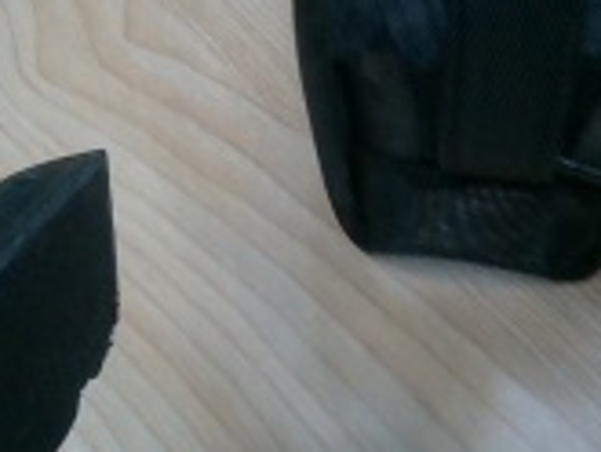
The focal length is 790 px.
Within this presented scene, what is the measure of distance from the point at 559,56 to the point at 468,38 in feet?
0.043

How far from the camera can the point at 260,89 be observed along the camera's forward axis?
204 mm

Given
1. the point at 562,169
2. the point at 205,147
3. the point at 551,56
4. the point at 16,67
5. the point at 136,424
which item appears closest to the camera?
the point at 551,56

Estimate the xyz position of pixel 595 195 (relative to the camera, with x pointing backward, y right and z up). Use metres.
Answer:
(-0.139, 0.053, 0.006)

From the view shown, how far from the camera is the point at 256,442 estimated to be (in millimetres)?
151

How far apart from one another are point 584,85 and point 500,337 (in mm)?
59

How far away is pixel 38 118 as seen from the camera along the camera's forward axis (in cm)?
20.5

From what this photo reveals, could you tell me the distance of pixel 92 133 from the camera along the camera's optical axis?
0.200 meters

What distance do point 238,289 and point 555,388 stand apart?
6.7 centimetres

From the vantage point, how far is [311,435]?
0.150 metres

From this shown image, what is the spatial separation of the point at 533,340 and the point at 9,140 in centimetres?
13.5

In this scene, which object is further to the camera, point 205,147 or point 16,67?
point 16,67

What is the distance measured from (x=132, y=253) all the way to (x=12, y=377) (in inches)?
4.18

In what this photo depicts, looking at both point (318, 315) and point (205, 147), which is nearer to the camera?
point (318, 315)

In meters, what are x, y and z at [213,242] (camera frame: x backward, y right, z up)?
(-0.178, -0.019, -0.003)

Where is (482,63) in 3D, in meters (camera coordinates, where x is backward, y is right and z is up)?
(-0.113, 0.027, 0.024)

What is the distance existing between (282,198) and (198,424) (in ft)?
0.179

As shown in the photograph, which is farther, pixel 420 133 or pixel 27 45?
pixel 27 45

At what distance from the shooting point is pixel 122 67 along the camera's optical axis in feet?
0.701

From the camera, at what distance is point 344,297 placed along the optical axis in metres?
0.167

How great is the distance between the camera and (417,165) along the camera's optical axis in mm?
143

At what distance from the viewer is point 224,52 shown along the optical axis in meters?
0.213

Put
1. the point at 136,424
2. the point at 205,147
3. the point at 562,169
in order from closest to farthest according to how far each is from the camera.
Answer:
the point at 562,169
the point at 136,424
the point at 205,147
